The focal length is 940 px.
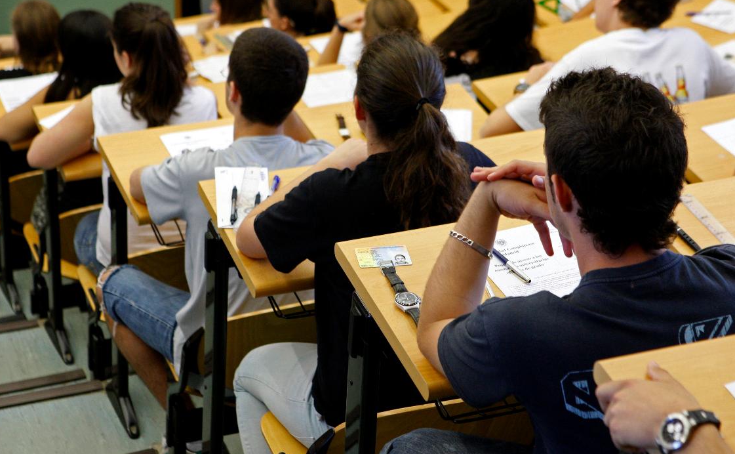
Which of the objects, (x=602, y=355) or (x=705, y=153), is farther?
(x=705, y=153)

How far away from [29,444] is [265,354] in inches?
41.5

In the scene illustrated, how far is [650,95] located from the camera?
1.37 m

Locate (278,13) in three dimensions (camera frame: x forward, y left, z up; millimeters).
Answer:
(4494, 425, 1018)

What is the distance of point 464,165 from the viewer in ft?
6.36

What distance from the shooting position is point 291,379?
209cm

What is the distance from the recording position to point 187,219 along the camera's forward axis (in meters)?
2.39

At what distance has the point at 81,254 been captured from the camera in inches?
121

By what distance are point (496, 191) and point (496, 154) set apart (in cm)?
78

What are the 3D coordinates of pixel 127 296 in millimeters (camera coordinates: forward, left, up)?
(2599, 661, -191)

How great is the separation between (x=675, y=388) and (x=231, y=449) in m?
1.88

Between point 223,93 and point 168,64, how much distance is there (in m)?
0.43

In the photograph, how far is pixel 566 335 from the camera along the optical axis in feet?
4.26

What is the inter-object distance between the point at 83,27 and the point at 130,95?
0.45 meters

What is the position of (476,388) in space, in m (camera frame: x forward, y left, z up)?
(1.40, -0.16, -0.24)

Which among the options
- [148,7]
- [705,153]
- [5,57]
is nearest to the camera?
[705,153]

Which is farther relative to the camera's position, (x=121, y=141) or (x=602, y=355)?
(x=121, y=141)

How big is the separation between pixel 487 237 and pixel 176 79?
62.7 inches

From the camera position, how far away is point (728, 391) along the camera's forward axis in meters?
1.20

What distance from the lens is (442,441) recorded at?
5.66 ft

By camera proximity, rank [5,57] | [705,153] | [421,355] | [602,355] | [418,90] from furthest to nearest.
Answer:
[5,57] > [705,153] > [418,90] > [421,355] > [602,355]

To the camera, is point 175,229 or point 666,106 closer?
point 666,106

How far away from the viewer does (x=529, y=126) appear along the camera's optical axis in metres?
2.77
